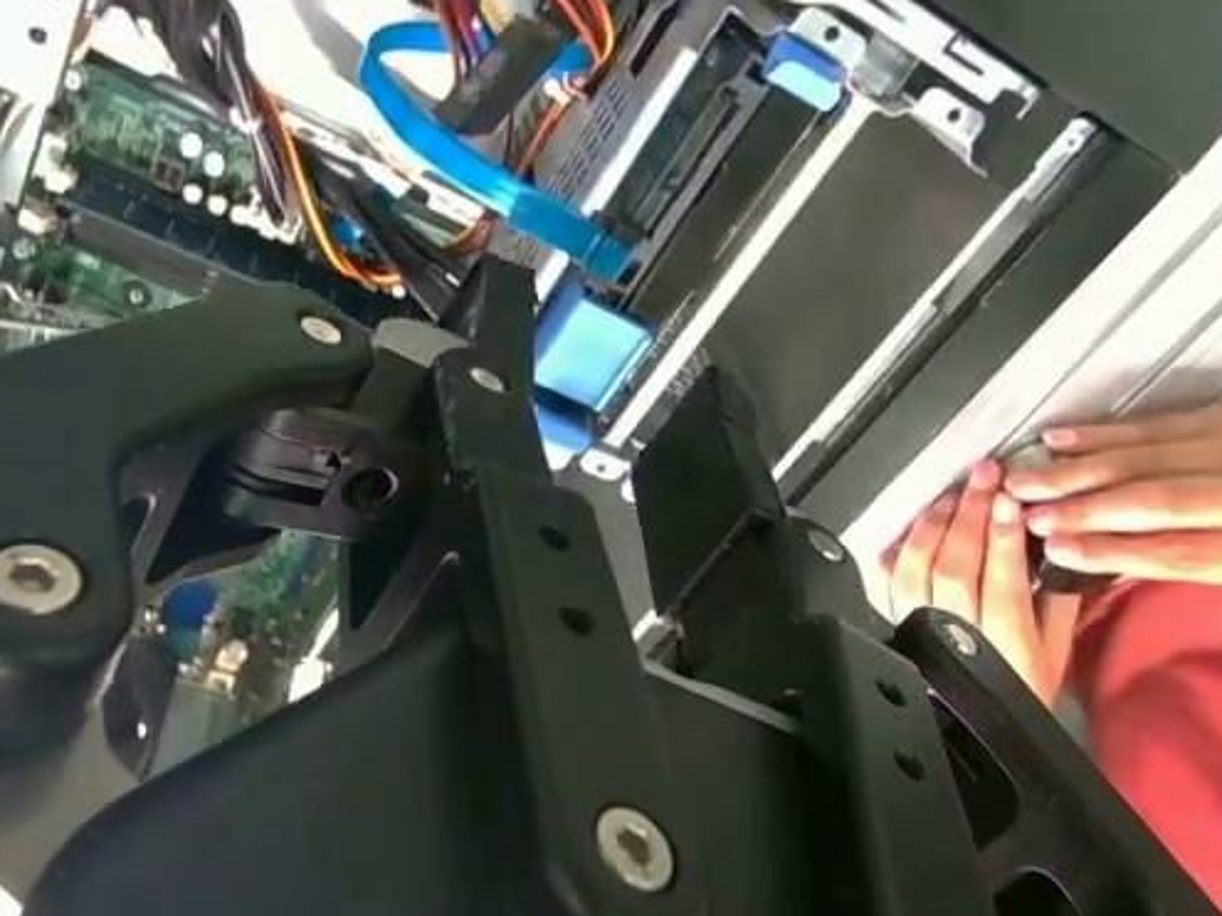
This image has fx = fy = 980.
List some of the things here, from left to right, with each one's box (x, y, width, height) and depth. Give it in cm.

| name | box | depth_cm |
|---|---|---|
| green circuit board | [0, 237, 188, 82] | 37.7 |
| green circuit board | [59, 54, 198, 151] | 34.9 |
| green circuit board | [220, 531, 118, 128] | 48.6 |
| black power connector | [434, 15, 134, 121] | 17.6 |

